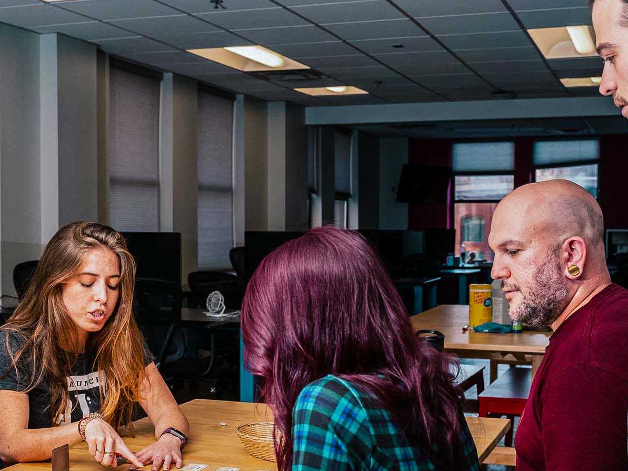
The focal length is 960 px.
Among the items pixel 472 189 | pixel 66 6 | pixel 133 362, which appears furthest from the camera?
pixel 472 189

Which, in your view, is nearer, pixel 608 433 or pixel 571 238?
pixel 608 433

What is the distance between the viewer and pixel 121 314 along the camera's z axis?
102 inches

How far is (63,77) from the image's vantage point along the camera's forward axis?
7.12 metres

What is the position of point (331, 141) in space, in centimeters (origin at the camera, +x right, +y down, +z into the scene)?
(22, -125, 1301)

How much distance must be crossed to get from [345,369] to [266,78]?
8.24 metres

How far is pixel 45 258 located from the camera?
101 inches

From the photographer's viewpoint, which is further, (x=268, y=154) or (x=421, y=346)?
(x=268, y=154)

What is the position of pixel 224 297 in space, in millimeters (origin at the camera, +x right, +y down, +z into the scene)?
(-699, 485, 7405)

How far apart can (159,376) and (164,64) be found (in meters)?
6.18

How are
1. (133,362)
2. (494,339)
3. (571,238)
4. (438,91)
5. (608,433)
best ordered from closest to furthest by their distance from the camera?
(608,433)
(571,238)
(133,362)
(494,339)
(438,91)

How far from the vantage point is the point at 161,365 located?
228 inches

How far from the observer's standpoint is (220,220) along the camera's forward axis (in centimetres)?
1023

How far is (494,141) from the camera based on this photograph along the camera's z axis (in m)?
16.1

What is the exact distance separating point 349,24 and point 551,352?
5.30 meters

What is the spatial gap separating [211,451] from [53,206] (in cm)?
505

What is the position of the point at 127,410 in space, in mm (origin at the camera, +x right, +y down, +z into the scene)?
(-511, 479, 2560)

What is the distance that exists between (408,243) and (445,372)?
11.6 meters

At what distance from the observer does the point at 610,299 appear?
1.82 meters

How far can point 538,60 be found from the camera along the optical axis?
843 cm

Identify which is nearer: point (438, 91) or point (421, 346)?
point (421, 346)

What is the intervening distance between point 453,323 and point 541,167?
35.3 feet

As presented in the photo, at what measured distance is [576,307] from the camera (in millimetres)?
1965
